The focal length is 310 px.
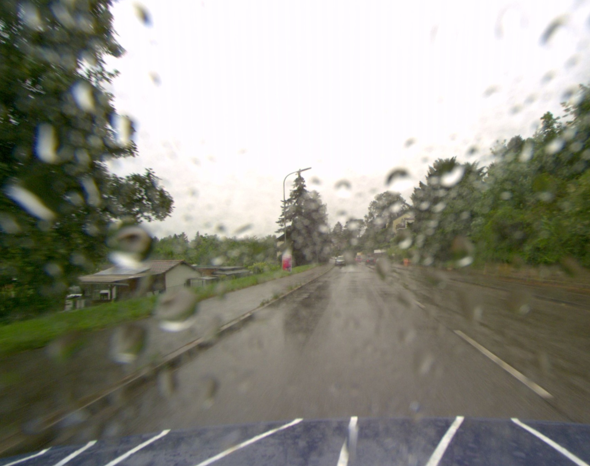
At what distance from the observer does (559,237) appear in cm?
1120

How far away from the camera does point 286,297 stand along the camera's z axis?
12693mm

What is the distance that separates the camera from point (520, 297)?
402 inches

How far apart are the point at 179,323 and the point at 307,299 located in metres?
5.45

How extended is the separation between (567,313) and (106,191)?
44.4ft

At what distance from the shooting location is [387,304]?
1002cm

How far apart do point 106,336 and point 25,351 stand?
4.85 ft

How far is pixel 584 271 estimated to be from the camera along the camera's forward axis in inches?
418

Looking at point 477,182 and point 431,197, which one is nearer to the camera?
point 477,182

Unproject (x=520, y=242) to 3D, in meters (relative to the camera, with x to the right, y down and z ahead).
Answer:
(13.16, 0.49, 16.11)

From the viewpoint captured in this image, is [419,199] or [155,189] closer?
[155,189]

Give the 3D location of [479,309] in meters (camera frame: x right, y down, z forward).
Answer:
(5.61, 2.29, 8.46)

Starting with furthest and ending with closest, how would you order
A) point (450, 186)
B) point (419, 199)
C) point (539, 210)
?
point (419, 199) → point (450, 186) → point (539, 210)

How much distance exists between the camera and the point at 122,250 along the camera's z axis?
48.5 ft

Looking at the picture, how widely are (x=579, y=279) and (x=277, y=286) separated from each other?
45.3 ft

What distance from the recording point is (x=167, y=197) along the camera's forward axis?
14327 millimetres

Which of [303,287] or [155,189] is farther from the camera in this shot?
[303,287]

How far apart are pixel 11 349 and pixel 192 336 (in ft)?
8.32

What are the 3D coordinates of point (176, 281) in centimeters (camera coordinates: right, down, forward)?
(-858, 384, 2588)

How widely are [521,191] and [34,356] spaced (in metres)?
23.4

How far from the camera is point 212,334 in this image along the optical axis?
272 inches

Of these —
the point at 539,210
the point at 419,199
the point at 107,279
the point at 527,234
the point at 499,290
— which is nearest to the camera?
the point at 499,290

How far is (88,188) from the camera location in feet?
32.4
